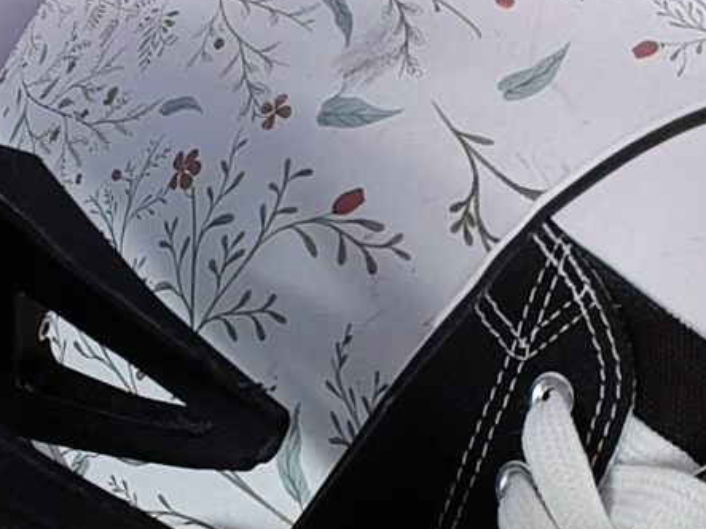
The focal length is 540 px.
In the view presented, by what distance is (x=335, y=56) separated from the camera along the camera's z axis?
0.617 feet

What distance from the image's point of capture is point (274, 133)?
0.191 m

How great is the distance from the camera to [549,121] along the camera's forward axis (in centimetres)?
14.1

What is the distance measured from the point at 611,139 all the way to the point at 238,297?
12.4 centimetres

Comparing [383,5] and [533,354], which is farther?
[383,5]

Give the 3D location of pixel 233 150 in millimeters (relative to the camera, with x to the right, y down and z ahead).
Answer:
(-45, -43, 200)

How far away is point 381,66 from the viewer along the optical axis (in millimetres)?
176

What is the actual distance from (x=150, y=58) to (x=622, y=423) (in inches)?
10.48

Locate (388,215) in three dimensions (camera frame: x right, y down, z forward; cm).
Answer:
(1.0, -1.4, 15.8)

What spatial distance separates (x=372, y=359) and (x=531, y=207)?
0.193 feet

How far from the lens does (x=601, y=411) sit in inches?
3.10

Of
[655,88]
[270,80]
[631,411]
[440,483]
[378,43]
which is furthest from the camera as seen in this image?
[270,80]

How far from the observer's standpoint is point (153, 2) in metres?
0.277

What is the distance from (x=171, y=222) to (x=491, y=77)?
0.130 meters

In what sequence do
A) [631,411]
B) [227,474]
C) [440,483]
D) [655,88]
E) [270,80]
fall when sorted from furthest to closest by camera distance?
[270,80] > [227,474] > [655,88] > [440,483] > [631,411]

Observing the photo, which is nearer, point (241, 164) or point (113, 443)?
point (113, 443)

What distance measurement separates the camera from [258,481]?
152mm

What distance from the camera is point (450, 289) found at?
14.2cm

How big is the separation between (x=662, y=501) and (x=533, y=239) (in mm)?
55

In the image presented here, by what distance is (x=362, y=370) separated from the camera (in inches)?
5.77

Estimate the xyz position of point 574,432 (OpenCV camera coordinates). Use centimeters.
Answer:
(3.5, 2.5, 7.7)

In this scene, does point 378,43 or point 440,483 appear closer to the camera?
point 440,483

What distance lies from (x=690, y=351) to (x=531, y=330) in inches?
1.18
